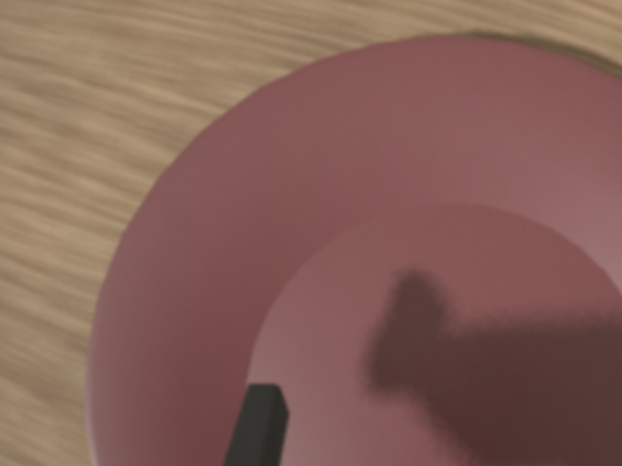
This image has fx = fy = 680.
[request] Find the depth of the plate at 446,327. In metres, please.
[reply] 0.202 m
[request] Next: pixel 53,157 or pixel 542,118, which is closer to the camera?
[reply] pixel 542,118
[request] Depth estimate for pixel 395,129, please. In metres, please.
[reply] 0.202 m
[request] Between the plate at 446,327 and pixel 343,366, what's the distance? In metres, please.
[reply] 0.034 m
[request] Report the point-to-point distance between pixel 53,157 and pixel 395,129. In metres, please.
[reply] 0.121 m
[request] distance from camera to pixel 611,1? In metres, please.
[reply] 0.208 m
